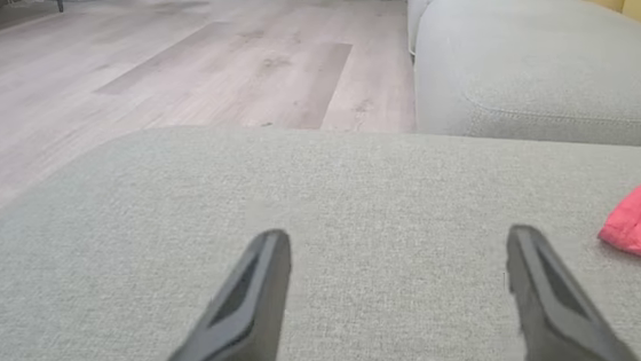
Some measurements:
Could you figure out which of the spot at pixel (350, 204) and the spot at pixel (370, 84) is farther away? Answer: spot at pixel (370, 84)
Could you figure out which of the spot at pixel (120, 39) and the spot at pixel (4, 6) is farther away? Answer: spot at pixel (4, 6)
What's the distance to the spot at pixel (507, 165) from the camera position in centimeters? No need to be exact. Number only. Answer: 46
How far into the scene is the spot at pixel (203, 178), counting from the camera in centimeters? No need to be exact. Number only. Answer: 45
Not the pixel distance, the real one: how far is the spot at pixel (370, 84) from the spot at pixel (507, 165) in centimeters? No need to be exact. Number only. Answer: 162
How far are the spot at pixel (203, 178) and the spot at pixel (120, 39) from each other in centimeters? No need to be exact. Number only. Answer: 231
